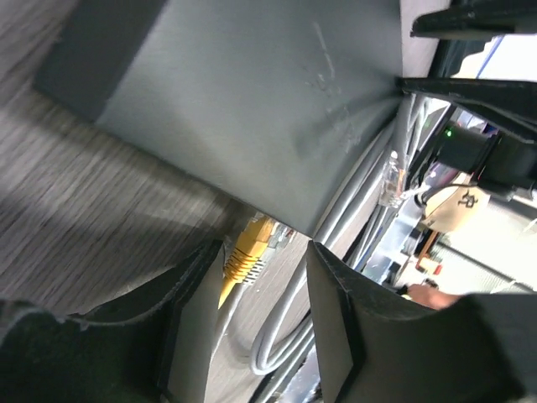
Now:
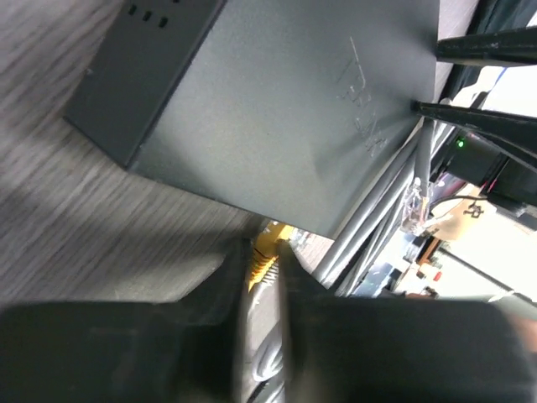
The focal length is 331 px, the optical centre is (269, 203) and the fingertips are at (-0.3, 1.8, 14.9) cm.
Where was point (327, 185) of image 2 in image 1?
[308, 164]
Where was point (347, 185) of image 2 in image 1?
[327, 170]
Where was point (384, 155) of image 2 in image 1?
[360, 146]
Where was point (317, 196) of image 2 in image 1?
[297, 178]
